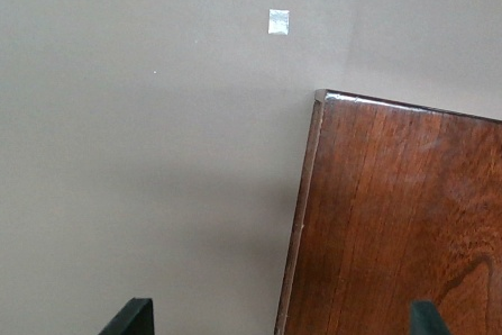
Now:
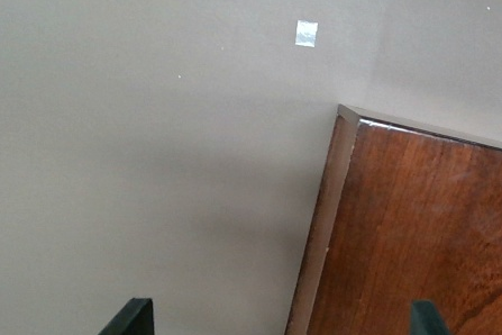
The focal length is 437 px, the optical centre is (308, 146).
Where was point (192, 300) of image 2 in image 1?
[181, 297]
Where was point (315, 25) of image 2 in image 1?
[286, 13]
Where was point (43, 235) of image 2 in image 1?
[26, 240]
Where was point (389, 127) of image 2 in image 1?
[356, 99]
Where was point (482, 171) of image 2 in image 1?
[452, 138]
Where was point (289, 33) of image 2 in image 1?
[261, 22]
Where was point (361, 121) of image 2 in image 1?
[328, 95]
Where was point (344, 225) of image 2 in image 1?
[317, 201]
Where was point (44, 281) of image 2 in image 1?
[30, 287]
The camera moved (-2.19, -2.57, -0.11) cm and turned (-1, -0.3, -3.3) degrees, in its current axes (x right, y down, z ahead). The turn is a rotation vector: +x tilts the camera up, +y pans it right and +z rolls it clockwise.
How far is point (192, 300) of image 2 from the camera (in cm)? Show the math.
Same point in image 1: (181, 297)
Lens distortion: small
With the camera's turn undone = (181, 297) rotated by (1, 0.3, 3.3) degrees = (176, 281)
Disparity in y = 281 - 300 = -19 px
Pixels from centre = 281 - 146 = 135 px
Depth = (focal length * move down - pixels from centre * move ahead) / disparity = (437 * (-2.57) - 135 * (-0.11)) / (-19) = (-1123.09 - (-14.85)) / (-19) = -1108.24 / (-19) = 58.3 cm
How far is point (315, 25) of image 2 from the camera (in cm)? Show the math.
Same point in image 1: (286, 13)
Lens distortion: small
With the camera's turn undone = (286, 13) rotated by (1, 0.3, 3.3) degrees = (296, 4)
Disparity in y = 4 - 25 = -21 px
Pixels from centre = 4 - 146 = -142 px
Depth = (focal length * move down - pixels from centre * move ahead) / disparity = (437 * (-2.57) - (-142) * (-0.11)) / (-21) = (-1123.09 - 15.62) / (-21) = -1138.71 / (-21) = 54.2 cm
